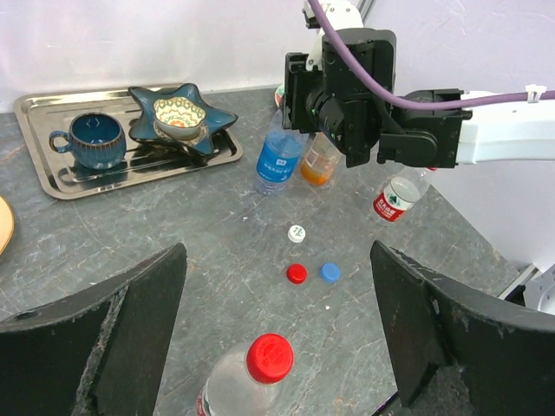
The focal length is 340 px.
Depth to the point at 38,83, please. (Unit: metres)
Around 0.602m.

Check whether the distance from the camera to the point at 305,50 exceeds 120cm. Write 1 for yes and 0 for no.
0

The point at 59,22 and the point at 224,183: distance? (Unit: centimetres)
Around 37.5cm.

